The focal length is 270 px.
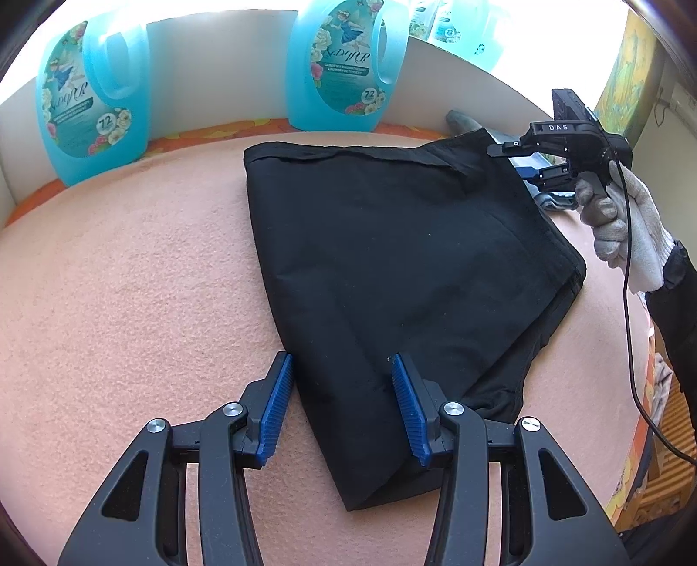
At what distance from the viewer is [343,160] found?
8.50 inches

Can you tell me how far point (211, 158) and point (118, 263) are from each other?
15.7 centimetres

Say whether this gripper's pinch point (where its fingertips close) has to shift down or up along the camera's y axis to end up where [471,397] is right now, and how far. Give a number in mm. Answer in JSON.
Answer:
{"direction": "down", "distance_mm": 23}

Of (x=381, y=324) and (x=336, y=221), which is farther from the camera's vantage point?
(x=336, y=221)

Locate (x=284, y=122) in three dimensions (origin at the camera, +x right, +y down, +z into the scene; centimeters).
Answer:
(-9.6, -26.8, 36.1)

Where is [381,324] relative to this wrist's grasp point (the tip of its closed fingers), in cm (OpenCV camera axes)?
(1.9, -1.8, 0.4)

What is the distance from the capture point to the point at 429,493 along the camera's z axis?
0.320ft

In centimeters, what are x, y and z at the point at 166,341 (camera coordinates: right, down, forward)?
(-9.2, 2.7, 11.4)

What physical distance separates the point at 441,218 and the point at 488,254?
0.048 metres

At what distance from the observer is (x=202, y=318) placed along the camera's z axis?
127 millimetres

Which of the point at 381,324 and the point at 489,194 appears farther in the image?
the point at 489,194

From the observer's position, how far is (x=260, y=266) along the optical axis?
14.7 centimetres

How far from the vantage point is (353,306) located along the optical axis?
5.37 inches

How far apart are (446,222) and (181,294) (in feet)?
0.643

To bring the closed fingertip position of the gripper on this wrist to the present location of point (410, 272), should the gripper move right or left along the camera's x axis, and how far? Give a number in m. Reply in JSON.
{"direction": "right", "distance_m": 0.040}

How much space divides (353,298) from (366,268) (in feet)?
0.078

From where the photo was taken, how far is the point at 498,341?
5.67 inches

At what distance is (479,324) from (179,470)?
0.165 metres

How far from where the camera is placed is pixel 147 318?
11.8cm

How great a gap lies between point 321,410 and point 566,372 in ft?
0.626

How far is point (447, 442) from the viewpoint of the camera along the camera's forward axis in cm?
6.5

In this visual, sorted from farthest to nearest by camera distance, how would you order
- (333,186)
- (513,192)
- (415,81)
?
(415,81)
(513,192)
(333,186)

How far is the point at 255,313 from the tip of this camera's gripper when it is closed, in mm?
52

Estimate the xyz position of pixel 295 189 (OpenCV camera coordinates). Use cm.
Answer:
(-3.5, -7.2, 17.9)

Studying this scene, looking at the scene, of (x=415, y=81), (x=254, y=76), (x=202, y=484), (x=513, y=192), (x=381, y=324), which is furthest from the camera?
(x=415, y=81)

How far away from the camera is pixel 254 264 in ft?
0.514
